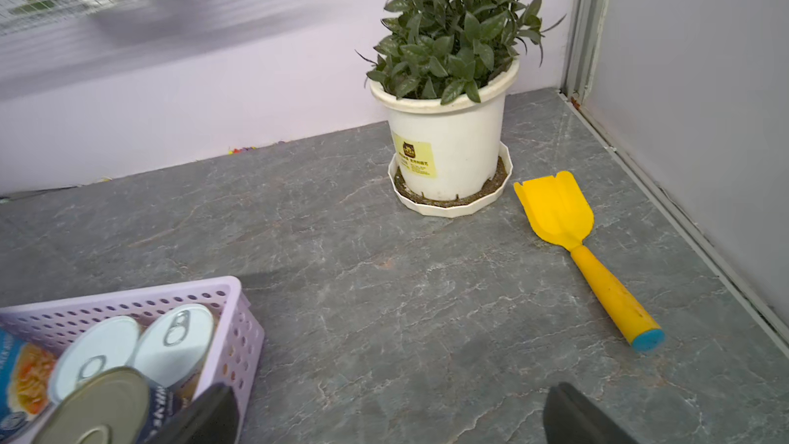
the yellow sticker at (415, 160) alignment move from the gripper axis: Right 33 mm, down 32 mm.
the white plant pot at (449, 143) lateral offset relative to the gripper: Right 67 mm.
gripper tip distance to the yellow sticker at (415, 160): 320 mm.
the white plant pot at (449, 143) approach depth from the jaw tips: 297 mm.
